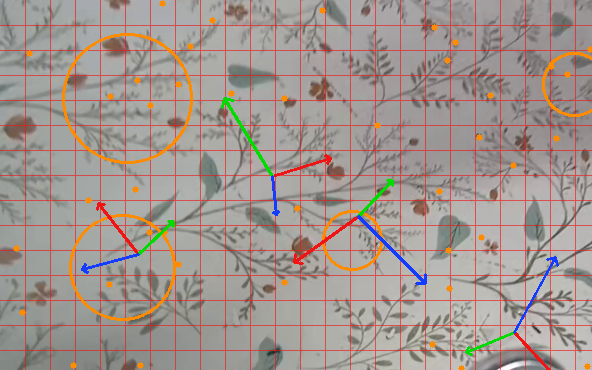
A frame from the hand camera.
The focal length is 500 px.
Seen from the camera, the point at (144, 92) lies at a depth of 33.9 cm.
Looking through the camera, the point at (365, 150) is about 32.6 cm away.
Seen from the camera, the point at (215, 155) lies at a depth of 31.7 cm.
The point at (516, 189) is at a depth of 31.6 cm.
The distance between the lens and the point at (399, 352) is 25.3 cm.
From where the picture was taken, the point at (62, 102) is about 33.1 cm away.
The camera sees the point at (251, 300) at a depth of 26.8 cm.
